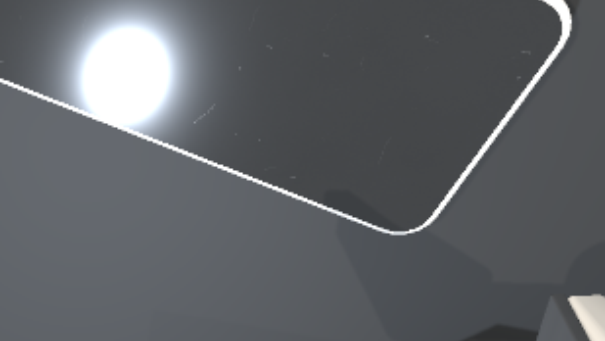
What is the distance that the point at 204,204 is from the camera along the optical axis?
0.711 ft

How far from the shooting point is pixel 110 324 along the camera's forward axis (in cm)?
24.2

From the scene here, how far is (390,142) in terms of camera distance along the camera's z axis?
196mm

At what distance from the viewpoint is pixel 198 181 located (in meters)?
0.213

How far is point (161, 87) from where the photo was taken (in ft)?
0.615

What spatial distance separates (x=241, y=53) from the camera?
0.600 ft

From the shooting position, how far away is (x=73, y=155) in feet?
0.683

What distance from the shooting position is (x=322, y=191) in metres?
0.204

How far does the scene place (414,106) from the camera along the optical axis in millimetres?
191
